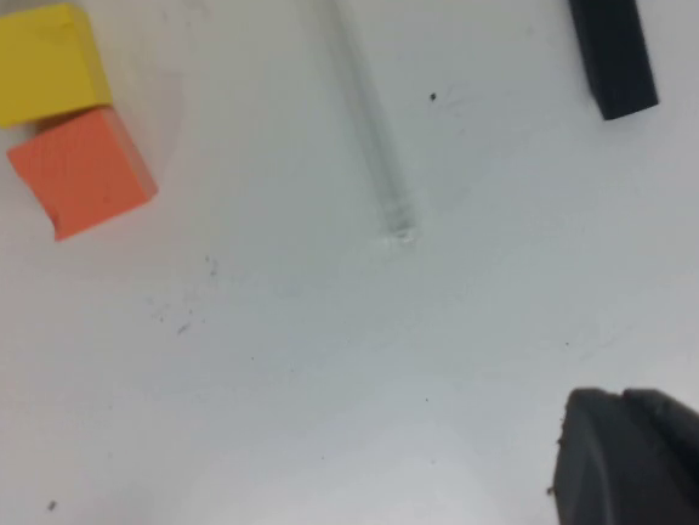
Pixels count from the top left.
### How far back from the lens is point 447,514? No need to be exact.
It's about 33cm away.

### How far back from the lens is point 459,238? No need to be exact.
It's about 32cm away.

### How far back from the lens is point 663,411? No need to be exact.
It's about 11cm away.

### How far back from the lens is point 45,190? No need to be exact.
It's about 27cm away.

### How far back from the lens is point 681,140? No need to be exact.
It's about 32cm away.

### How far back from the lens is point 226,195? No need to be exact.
It's about 31cm away.

